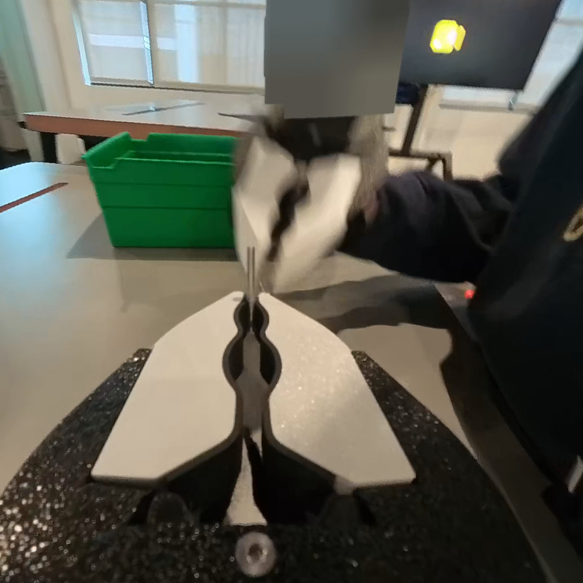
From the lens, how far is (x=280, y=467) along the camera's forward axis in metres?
0.069

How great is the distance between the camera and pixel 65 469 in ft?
0.187

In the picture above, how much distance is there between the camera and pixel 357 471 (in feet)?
0.211

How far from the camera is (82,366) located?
221 mm

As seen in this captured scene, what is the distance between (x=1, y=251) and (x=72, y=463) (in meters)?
0.421

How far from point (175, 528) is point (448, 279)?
0.308 metres

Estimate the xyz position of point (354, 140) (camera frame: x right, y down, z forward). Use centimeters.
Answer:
(3.4, -8.7, 21.1)

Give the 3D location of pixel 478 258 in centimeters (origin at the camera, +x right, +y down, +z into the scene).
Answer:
(14.5, -2.4, 29.2)

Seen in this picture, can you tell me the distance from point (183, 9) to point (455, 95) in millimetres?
2802

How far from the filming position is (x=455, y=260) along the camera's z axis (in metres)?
0.295

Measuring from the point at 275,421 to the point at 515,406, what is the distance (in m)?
0.197

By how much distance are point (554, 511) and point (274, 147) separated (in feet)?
0.813

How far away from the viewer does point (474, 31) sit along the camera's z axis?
2.435 metres

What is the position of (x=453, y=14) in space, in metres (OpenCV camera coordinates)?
(0.969, -1.699, 2.387)

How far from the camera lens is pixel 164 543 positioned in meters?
0.046

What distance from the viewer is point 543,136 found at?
262 mm

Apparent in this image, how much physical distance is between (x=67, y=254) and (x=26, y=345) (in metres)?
0.168

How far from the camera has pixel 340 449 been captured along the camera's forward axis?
68 millimetres
